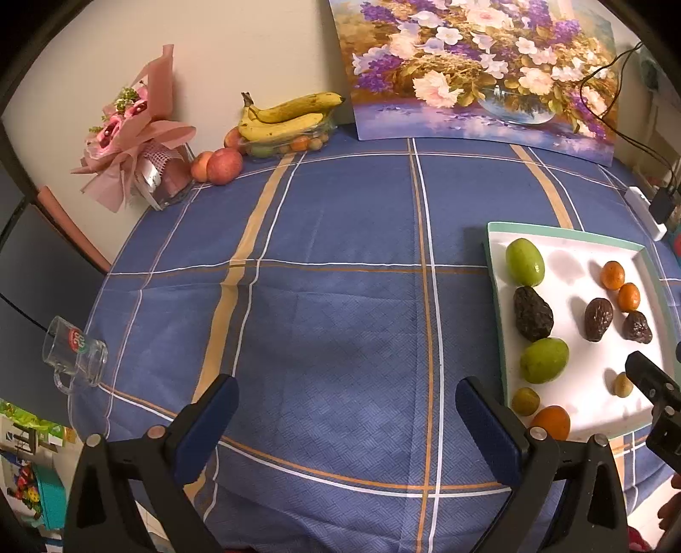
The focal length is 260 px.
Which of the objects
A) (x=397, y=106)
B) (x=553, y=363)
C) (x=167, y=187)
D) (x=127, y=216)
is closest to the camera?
(x=553, y=363)

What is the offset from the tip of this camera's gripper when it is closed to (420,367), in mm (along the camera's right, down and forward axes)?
(65, 23, 80)

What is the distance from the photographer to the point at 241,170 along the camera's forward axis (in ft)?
1.433

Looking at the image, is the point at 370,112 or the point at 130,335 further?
the point at 370,112

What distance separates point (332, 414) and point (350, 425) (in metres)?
0.018

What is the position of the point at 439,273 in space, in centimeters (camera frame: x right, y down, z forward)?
(9.7, -2.6, 25.2)

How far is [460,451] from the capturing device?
16.7 cm

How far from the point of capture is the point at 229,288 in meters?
0.294

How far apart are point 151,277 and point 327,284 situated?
12.48 inches

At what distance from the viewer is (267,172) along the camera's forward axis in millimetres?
416

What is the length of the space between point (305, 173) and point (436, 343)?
12.93 inches

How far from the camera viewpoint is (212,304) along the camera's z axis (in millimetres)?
288

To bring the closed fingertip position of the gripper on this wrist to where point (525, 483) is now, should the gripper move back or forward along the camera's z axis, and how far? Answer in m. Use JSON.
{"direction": "back", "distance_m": 0.088}

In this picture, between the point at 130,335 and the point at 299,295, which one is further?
the point at 130,335

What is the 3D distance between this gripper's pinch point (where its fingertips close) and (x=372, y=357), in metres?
0.097

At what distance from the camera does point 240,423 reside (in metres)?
0.212

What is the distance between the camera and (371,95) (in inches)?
13.60

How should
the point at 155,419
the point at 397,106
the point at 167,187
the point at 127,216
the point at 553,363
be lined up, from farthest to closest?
the point at 127,216 > the point at 167,187 > the point at 397,106 > the point at 155,419 > the point at 553,363

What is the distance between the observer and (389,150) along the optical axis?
1.244ft

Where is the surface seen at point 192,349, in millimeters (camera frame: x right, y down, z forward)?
(-177, 58, 263)

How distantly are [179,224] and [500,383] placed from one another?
53.7 centimetres

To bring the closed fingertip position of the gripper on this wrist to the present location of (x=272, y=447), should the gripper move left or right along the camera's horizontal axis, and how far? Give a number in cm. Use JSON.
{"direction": "left", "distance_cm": 6.3}

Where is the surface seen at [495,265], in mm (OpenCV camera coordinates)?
(160, -36, 240)

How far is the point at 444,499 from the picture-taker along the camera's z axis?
0.484ft

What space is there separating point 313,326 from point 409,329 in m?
0.091

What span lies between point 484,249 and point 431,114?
11.36 inches

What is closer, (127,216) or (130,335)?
(130,335)
